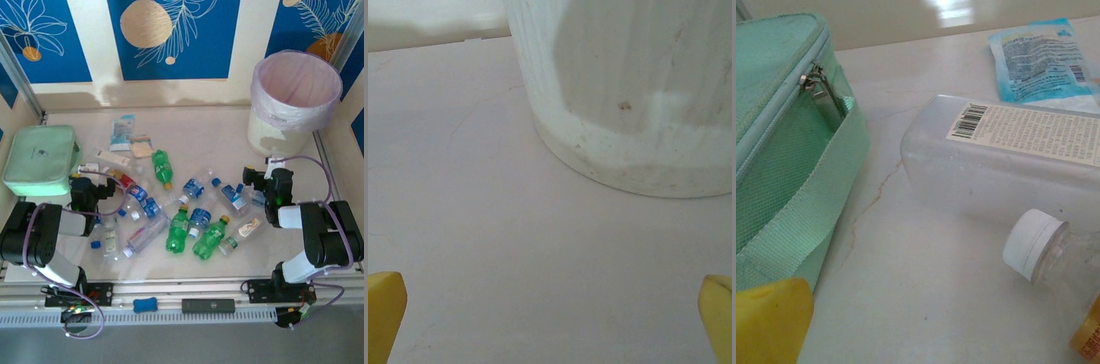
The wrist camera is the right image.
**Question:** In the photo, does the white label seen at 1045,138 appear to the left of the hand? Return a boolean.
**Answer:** False

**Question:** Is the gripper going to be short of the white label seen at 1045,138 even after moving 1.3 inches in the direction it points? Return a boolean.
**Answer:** True

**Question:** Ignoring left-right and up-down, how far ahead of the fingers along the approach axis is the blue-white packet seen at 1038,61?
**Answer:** 23.0 centimetres

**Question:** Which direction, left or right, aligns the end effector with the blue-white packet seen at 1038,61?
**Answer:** Right

